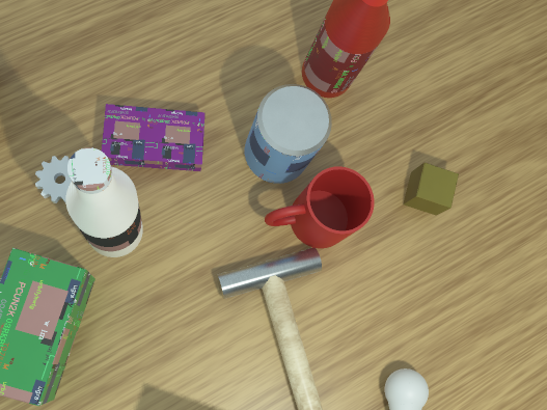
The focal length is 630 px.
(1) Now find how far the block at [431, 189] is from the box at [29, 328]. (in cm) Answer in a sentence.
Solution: The distance of the box at [29, 328] from the block at [431, 189] is about 43.4 centimetres.
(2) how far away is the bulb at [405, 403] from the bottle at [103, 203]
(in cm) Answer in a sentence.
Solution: Between the bottle at [103, 203] and the bulb at [405, 403], the distance is 36.6 centimetres.
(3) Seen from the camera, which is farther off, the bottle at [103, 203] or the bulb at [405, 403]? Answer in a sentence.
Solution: Comparing how far the bottle at [103, 203] and the bulb at [405, 403] are from the camera, the farther is the bulb.
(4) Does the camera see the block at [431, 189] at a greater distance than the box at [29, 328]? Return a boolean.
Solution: True
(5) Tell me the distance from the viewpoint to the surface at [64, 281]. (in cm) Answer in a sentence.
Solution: From where the picture was taken, the surface at [64, 281] is about 56.7 centimetres away.
